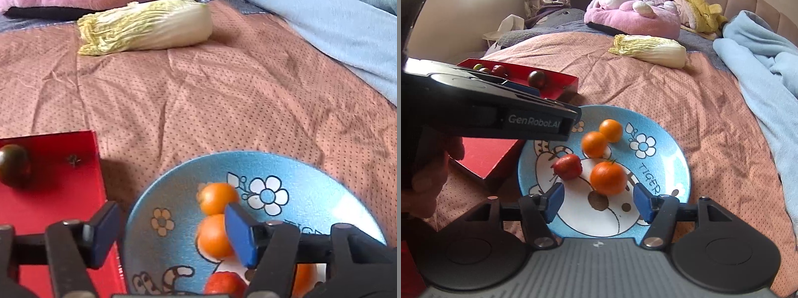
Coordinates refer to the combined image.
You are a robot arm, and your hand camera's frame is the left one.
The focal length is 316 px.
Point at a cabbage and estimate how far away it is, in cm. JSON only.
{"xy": [146, 25], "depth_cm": 44.6}
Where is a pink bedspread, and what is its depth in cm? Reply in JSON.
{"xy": [209, 100], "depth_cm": 37.1}
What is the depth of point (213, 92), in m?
0.384
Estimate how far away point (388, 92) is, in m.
0.382
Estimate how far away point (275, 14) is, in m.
0.644
